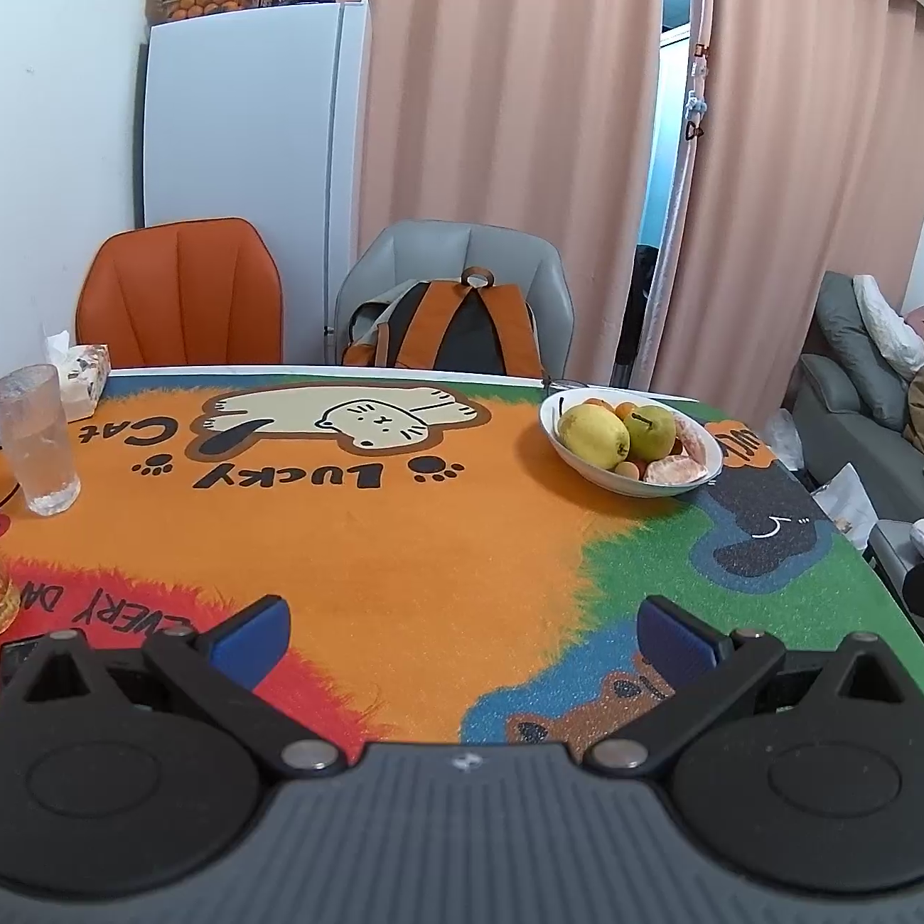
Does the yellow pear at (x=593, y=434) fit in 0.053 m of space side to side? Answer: nope
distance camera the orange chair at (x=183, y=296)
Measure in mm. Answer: 1025 mm
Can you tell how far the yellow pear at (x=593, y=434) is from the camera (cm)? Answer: 49.7 cm
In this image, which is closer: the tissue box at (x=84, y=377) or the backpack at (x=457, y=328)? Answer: the tissue box
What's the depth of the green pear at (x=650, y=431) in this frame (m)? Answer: 0.499 m
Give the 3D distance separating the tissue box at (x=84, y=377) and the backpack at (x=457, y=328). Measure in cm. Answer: 63.1 cm
